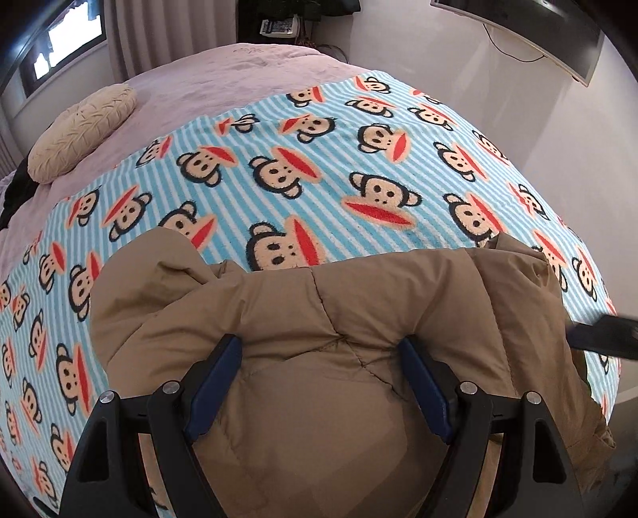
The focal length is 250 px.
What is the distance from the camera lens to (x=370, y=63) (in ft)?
3.500

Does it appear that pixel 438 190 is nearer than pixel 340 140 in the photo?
Yes

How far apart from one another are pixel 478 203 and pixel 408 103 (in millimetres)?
242

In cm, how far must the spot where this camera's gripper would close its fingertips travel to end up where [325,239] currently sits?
12.5

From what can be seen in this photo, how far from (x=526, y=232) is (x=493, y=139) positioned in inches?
35.84

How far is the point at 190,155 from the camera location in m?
0.279

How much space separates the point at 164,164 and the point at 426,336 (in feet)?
1.203

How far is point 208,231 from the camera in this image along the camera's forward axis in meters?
0.233

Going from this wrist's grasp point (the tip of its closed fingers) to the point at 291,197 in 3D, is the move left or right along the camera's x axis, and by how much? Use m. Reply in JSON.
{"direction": "left", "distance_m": 0.032}

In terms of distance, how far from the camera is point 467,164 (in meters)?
0.286

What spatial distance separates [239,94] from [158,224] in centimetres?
35.2

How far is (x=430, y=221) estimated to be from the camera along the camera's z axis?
241 mm

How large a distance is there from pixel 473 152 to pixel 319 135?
242 mm

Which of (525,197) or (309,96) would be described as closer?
(525,197)

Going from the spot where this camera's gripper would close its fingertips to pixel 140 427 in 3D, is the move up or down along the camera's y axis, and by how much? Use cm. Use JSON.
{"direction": "down", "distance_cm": 1.9}

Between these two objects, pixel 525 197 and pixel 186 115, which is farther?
pixel 186 115

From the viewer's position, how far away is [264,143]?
0.295 metres

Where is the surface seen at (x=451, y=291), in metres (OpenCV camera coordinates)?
(0.064, 0.009, 0.109)

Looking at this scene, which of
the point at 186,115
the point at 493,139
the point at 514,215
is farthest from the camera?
the point at 493,139

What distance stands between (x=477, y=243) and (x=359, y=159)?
0.568 feet

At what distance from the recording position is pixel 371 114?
12.88 inches

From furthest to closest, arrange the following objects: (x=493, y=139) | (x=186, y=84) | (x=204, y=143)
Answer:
1. (x=493, y=139)
2. (x=186, y=84)
3. (x=204, y=143)

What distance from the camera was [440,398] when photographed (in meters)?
0.069

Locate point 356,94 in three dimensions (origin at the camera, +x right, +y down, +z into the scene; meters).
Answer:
(0.064, -0.326, 0.363)

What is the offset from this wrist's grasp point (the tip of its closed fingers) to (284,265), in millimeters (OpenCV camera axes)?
(-33, -41, 90)

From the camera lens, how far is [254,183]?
0.869 ft

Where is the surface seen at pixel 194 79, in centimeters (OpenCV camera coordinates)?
(-35.8, -54.4, 46.3)
